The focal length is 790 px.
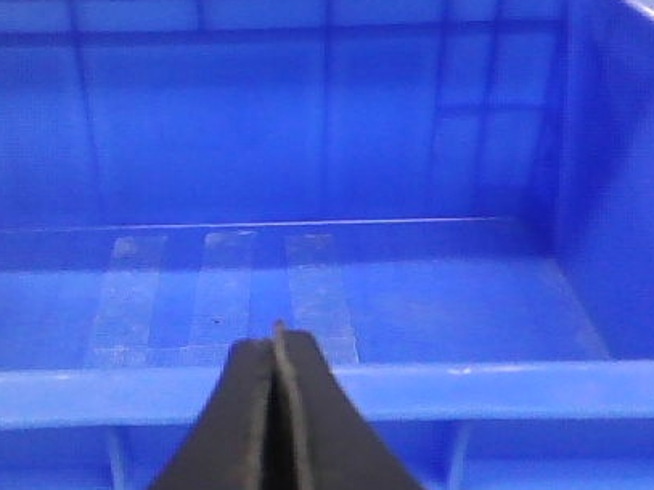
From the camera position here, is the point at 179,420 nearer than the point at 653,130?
Yes

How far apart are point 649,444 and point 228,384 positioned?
0.117m

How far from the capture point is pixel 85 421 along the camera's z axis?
154mm

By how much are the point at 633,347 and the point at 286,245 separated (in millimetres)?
196

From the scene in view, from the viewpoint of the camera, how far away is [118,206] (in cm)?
47.9

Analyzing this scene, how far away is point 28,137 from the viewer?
0.448 metres

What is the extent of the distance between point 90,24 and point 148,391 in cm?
30.9

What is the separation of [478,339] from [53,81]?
26.8 cm

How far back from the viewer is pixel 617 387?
163mm

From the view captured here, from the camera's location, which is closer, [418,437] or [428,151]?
[418,437]

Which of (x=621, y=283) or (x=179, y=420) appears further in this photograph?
(x=621, y=283)

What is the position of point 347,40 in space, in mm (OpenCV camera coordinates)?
(12, -113, 432)

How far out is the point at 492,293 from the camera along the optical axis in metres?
0.451

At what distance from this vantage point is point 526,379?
16.4cm

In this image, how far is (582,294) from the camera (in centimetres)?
43.9

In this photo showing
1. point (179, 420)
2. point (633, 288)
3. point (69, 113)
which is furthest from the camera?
point (69, 113)

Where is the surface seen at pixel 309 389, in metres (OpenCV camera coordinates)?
(-0.002, 0.017, 0.096)

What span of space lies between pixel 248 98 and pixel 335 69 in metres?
0.052

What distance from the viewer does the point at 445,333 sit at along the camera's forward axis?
421mm

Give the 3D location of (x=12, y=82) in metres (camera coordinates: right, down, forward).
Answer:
(-0.177, -0.091, 0.428)

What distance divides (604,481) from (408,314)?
0.250 m

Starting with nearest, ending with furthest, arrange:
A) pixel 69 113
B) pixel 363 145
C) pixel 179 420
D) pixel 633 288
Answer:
pixel 179 420 → pixel 633 288 → pixel 69 113 → pixel 363 145

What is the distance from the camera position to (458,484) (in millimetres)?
179
